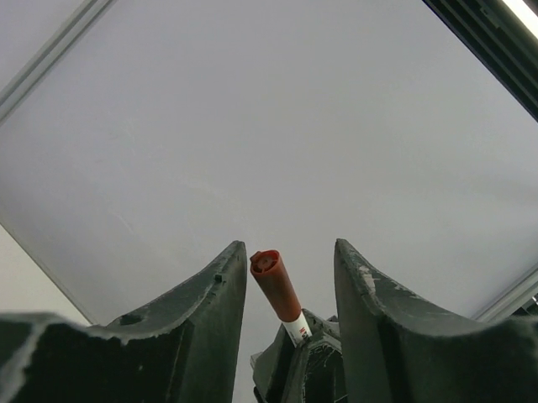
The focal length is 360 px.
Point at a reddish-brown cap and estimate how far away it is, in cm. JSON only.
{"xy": [269, 273], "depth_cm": 12.8}
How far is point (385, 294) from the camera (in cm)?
8.8
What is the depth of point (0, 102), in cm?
75.8
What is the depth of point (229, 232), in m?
0.765
